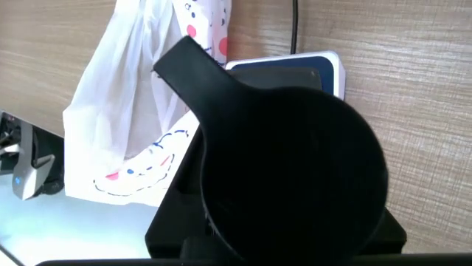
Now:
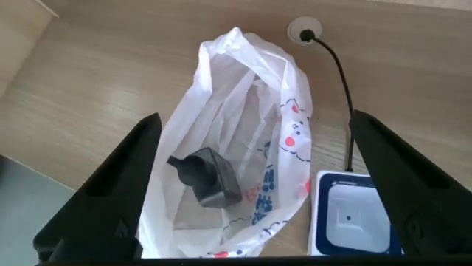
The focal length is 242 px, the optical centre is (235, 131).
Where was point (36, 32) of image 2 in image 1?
out of view
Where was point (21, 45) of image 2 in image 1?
out of view
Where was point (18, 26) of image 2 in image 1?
out of view
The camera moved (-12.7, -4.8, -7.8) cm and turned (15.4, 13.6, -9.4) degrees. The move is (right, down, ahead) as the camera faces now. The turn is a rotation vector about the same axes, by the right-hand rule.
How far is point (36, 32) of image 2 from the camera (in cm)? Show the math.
Same point in image 1: out of view, so can't triangulate
Depth by eye: about 52.5 cm
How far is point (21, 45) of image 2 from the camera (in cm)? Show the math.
Same point in image 1: out of view, so can't triangulate
Depth by eye: about 51.2 cm
